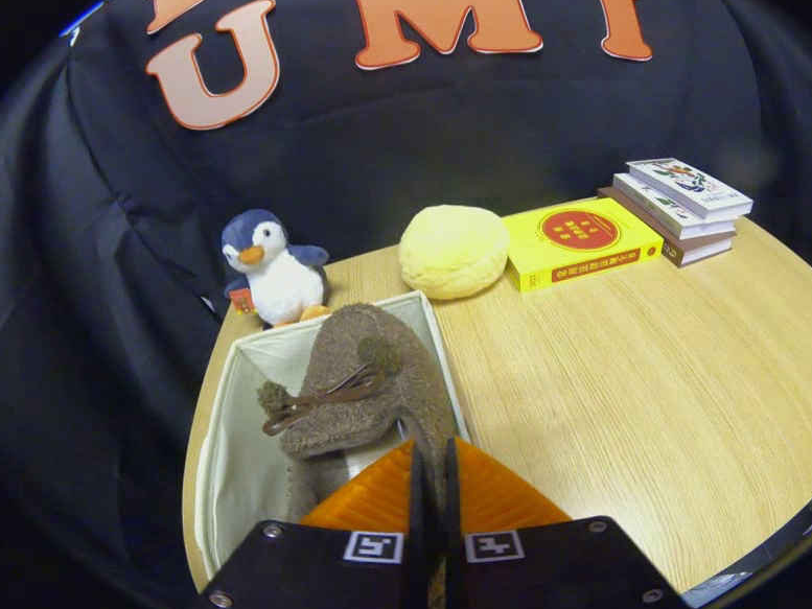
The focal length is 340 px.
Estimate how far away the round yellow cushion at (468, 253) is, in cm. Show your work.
True span ≈ 15.8 cm
Edges: (398, 253), (509, 253)
Span in pixels = 509 - 398 = 111 px
Depth = focal length × true span / span in pixels = 340 × 15.8 / 111 = 48.4 cm
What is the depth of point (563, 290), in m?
0.487
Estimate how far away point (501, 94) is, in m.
0.536
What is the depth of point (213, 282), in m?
0.785
